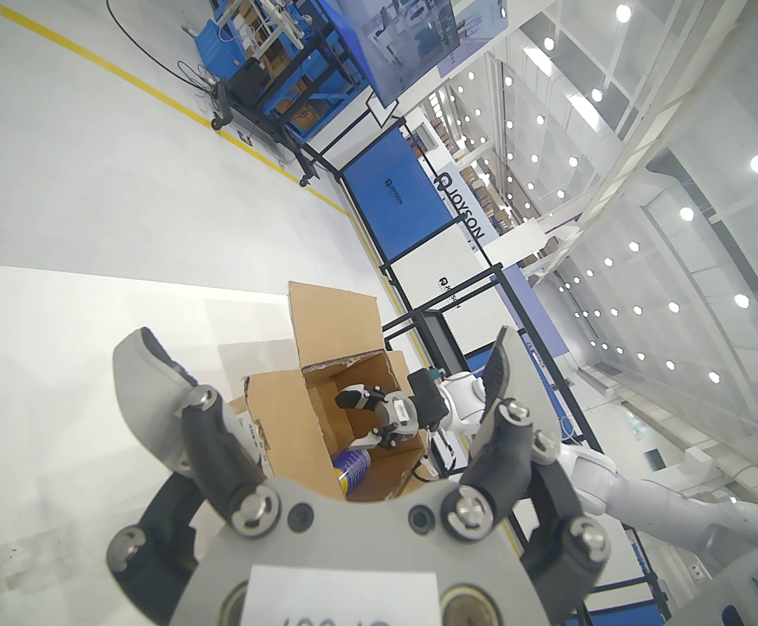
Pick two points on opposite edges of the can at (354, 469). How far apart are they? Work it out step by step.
Actual size ≈ 5.8 cm
Edges: (346, 450), (359, 481)
Size in the image = √((359 − 346)² + (481 − 450)²) = 34 px
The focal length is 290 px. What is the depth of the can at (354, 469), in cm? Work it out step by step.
Distance from the camera = focal length × actual size / size in the image = 290 × 5.8 / 34 = 49.5 cm
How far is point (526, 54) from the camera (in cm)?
357.8
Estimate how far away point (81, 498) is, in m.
0.25
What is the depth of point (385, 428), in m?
0.44
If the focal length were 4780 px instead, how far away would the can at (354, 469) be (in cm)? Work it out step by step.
Distance from the camera = focal length × actual size / size in the image = 4780 × 5.8 / 34 = 815.4 cm
